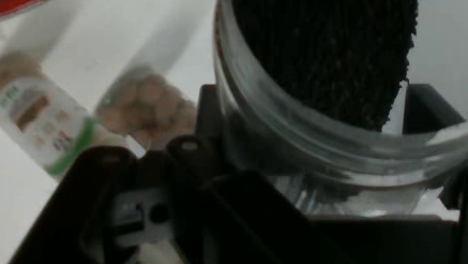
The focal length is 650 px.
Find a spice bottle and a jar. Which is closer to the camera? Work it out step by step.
Spice bottle: at (49, 125), depth ≈ 31.2 cm
Jar: at (300, 148), depth ≈ 13.6 cm
Compare the depths: 13.6 < 31.2
Answer: jar
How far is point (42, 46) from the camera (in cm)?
35.4
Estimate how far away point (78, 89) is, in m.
0.411
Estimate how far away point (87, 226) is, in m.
0.115
